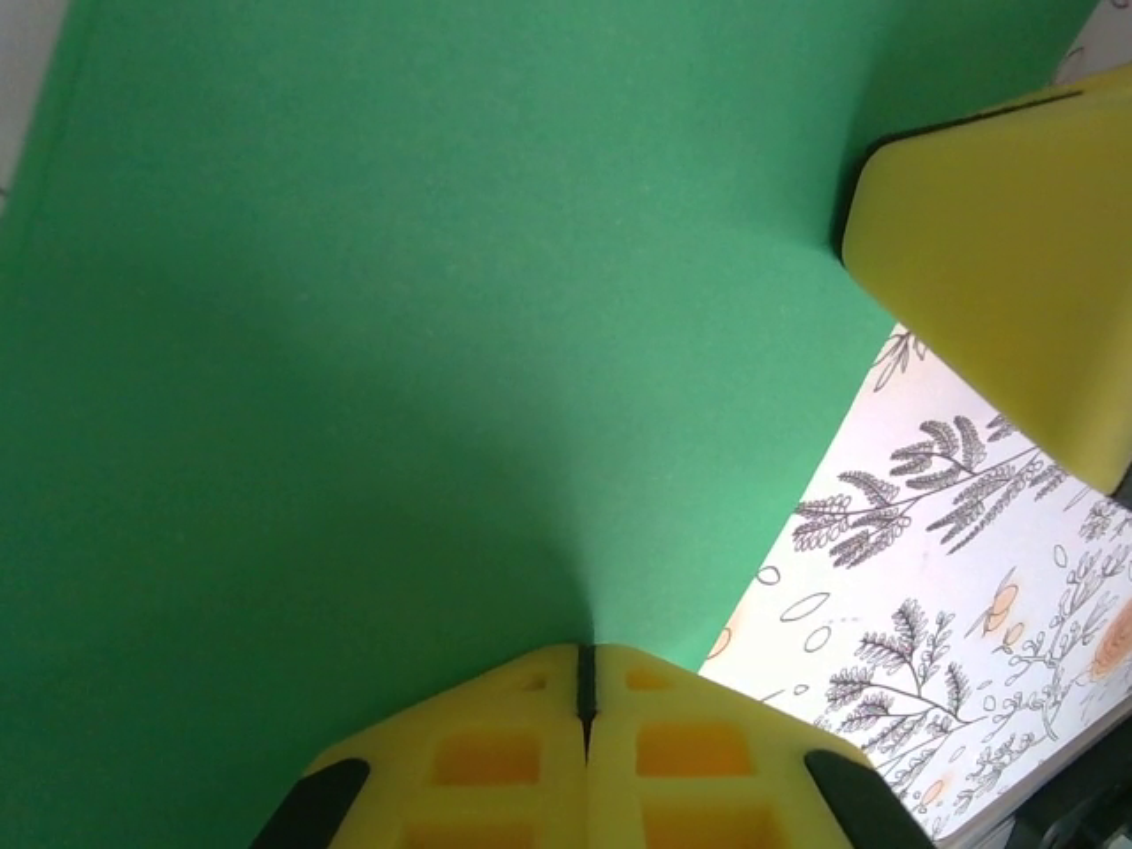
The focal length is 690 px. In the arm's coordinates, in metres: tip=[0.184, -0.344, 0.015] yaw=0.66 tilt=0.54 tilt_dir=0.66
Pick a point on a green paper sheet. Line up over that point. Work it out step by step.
Green paper sheet: at (391, 354)
Going straight down, the gripper lands at: (577, 668)
Error right in the image ≈ -0.019 m
Error up in the image ≈ 0.050 m
Image right, in the arm's axes = (cos(yaw), sin(yaw)) = (cos(0.66), sin(0.66)) = (0.790, 0.613)
Image up, in the arm's axes = (-sin(yaw), cos(yaw)) = (-0.613, 0.790)
Move = error right × image right + error up × image up = -0.019 × (0.790, 0.613) + 0.050 × (-0.613, 0.790) = (-0.046, 0.028) m
Target = tip + move = (0.184, -0.344) + (-0.046, 0.028) = (0.138, -0.316) m
Distance to move = √((-0.046)² + 0.028²) = 0.054 m
Already lined up (within 0.02 m)? 0.054 ≥ 0.02, so no
